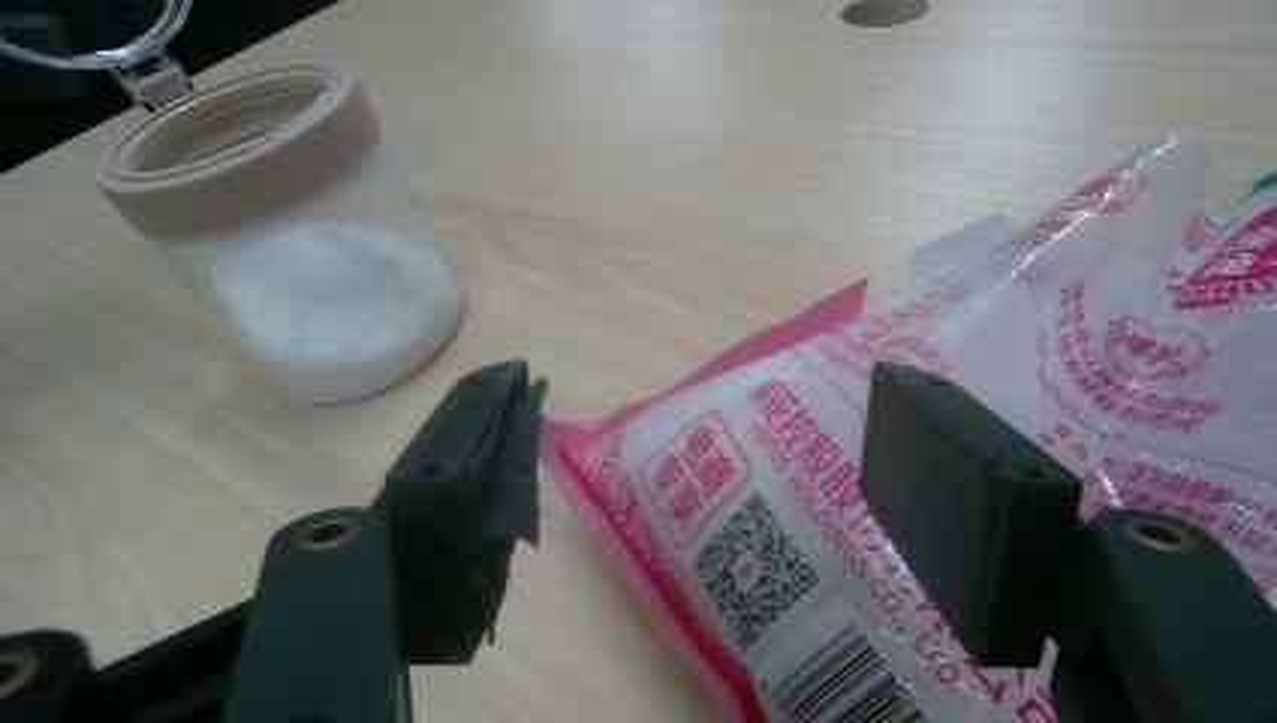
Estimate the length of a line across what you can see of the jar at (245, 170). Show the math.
Real span ≈ 7.6 cm
Edges: (161, 249), (351, 73)
Span in pixels = √((351 − 161)² + (249 − 73)²) = 259 px
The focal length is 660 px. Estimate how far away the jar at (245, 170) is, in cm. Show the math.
Distance = focal length × real span ÷ span in pixels = 660 × 7.6 ÷ 259 = 19.4 cm
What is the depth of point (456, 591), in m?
0.069
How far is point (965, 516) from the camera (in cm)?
7.2
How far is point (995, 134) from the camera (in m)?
0.277
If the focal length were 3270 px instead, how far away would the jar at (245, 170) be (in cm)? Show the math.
Distance = focal length × real span ÷ span in pixels = 3270 × 7.6 ÷ 259 = 96.0 cm
